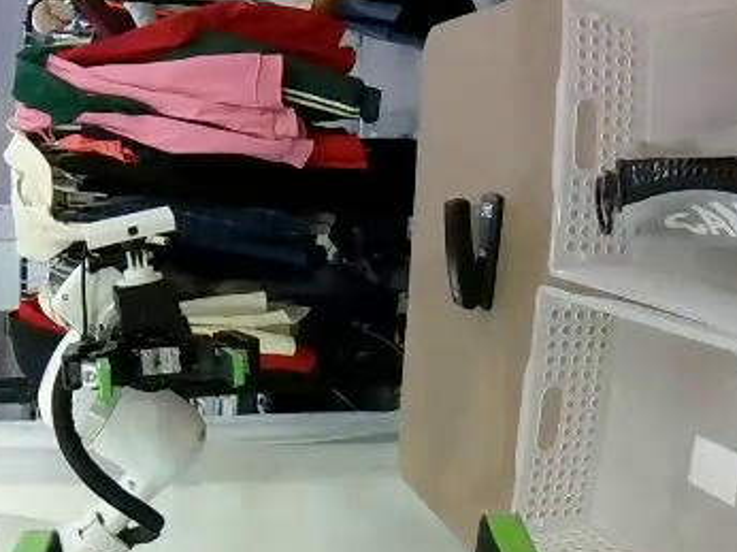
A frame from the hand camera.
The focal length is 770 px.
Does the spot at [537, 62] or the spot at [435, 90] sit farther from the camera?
spot at [435, 90]
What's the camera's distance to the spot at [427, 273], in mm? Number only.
958
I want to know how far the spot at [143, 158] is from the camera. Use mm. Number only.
1797
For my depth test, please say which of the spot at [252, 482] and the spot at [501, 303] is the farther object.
spot at [252, 482]
